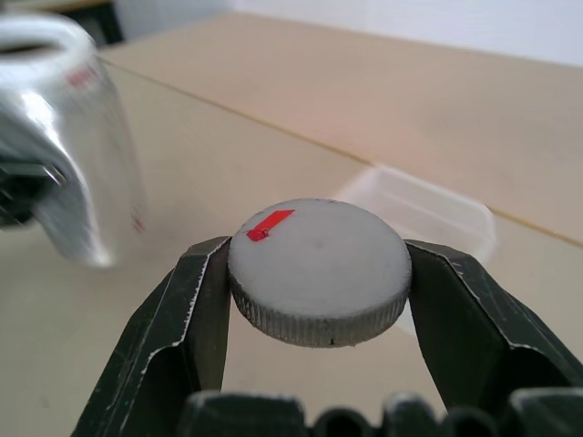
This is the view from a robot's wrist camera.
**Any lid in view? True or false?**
True

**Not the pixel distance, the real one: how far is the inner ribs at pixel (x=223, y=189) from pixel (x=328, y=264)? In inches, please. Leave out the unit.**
Not in the image

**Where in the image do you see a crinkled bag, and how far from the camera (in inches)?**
No crinkled bag visible

